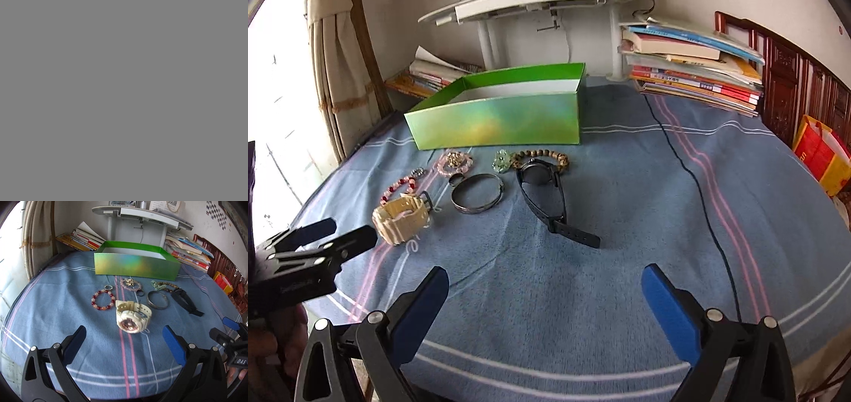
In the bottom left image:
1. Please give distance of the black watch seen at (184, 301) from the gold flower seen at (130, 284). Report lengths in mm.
163 millimetres
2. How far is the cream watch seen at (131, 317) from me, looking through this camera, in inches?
5.5 inches
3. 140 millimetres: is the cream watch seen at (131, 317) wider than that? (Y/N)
N
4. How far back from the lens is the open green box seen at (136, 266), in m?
0.267 metres
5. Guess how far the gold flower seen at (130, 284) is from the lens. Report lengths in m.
0.257 metres
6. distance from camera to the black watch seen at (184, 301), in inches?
9.1 inches
